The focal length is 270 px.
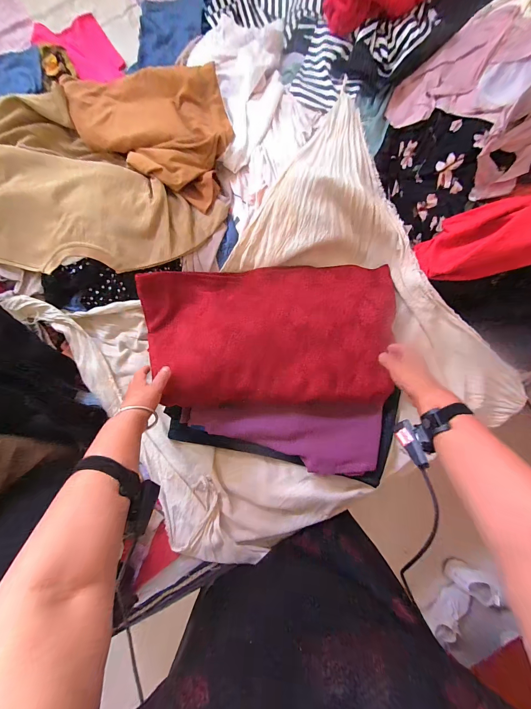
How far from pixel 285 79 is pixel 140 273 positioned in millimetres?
579

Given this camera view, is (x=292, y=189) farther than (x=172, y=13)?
No

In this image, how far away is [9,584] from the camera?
0.244m

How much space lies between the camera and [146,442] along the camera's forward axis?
2.061 feet

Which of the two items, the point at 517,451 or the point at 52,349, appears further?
the point at 517,451

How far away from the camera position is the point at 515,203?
50.5 cm

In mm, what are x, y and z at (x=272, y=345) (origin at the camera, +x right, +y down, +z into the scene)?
(15, -19, 563)

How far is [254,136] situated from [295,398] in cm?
60.4

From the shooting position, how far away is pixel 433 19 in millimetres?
616

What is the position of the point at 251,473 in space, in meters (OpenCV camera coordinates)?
(-0.032, 0.269, 0.616)

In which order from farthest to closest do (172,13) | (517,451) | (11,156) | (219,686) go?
(517,451)
(172,13)
(11,156)
(219,686)

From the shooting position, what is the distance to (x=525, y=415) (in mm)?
1176

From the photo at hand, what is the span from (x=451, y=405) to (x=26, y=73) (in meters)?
1.276

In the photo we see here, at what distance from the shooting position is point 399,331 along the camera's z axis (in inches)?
25.83

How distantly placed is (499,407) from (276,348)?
55.3 cm

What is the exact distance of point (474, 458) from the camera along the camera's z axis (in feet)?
1.086

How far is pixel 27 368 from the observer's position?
0.574m

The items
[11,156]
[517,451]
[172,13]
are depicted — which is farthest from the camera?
[517,451]

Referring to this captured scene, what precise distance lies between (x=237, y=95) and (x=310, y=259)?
17.18 inches

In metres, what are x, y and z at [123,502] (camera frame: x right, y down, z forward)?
(-0.176, 0.182, 0.337)

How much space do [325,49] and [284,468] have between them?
38.49 inches

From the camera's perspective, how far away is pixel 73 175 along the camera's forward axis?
60.8cm
